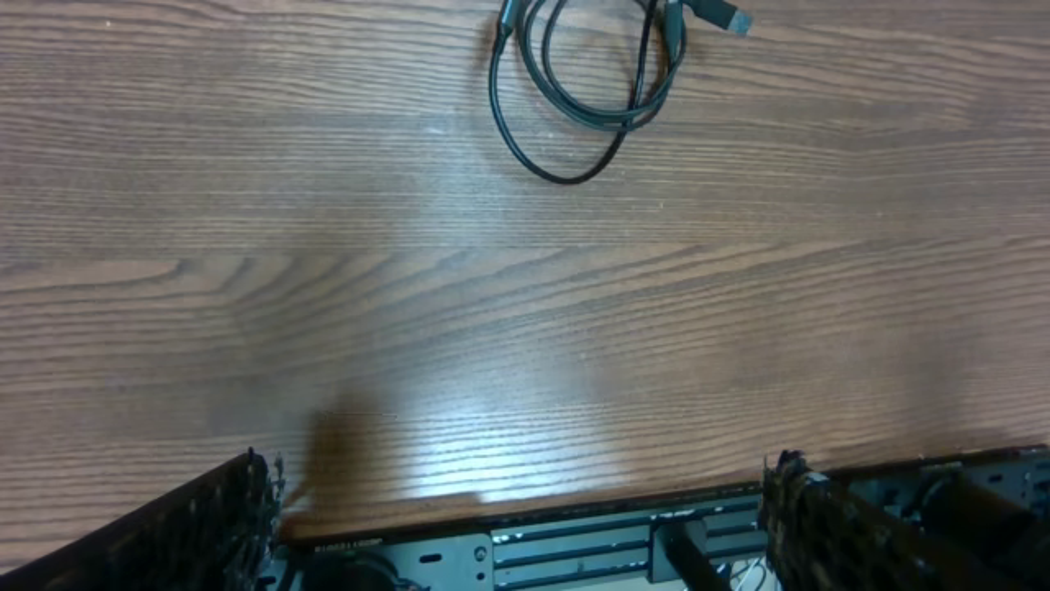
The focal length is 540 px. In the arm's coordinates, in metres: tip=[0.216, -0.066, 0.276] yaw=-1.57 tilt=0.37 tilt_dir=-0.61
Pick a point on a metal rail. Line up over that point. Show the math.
Metal rail: at (558, 534)
Spot straight below the gripper: (435, 282)
Error right in the image ≈ 0.088 m
Error up in the image ≈ -0.192 m
Image right, in the arm's axes = (cos(yaw), sin(yaw)) = (cos(-1.57), sin(-1.57)) = (0.001, -1.000)
Image up, in the arm's axes = (-sin(yaw), cos(yaw)) = (1.000, 0.001)
Move = error right × image right + error up × image up = 0.088 × (0.001, -1.000) + (-0.192) × (1.000, 0.001) = (-0.192, -0.088) m
Goal = tip + move = (0.216, -0.066) + (-0.192, -0.088) = (0.024, -0.154) m
Distance to move = √((-0.192)² + (-0.088)²) = 0.211 m
Lined up before the move (within 0.02 m)? 0.211 ≥ 0.02, so no
